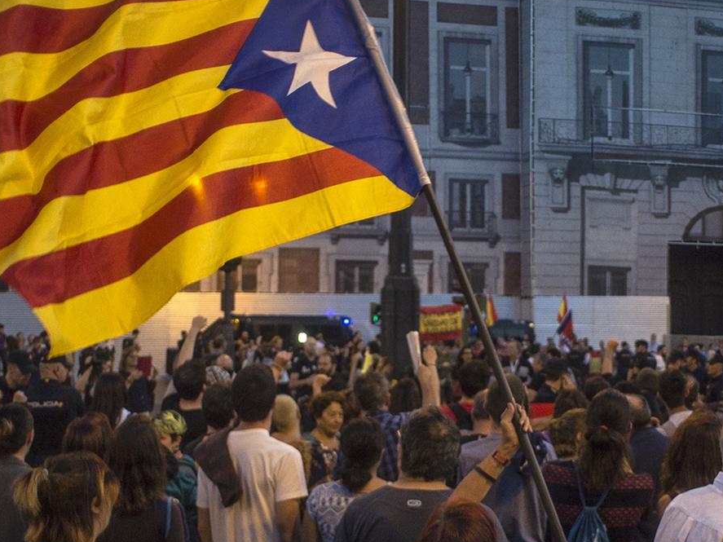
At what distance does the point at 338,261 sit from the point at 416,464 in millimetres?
31296

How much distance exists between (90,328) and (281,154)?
3.05 feet

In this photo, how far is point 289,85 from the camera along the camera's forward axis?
158 inches

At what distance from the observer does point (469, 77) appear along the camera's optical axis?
36.3 m

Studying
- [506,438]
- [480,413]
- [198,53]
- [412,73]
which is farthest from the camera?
[412,73]

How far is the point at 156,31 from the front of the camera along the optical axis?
421 cm

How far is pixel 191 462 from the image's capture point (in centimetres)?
574

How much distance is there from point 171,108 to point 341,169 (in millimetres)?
729

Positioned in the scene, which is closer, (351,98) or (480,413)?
(351,98)

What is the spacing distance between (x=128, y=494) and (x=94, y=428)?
1.89ft

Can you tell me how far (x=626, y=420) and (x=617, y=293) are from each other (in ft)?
103

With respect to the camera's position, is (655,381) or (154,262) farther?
(655,381)

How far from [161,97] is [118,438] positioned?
135cm

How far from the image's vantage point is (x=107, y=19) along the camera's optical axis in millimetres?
4253

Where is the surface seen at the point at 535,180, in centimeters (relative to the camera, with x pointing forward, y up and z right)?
(3526, 296, 578)

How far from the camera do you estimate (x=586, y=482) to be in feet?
14.9

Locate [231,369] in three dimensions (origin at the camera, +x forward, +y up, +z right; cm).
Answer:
(1281, -120, -155)

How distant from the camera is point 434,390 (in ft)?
22.0

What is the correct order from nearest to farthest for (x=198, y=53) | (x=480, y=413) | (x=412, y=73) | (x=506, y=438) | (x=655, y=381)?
(x=506, y=438)
(x=198, y=53)
(x=480, y=413)
(x=655, y=381)
(x=412, y=73)

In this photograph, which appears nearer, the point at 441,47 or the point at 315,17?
the point at 315,17

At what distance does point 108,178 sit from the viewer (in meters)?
4.09

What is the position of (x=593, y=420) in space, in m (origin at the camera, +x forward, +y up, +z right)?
(4.78, -0.69, 1.07)

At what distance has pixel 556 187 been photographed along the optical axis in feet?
116
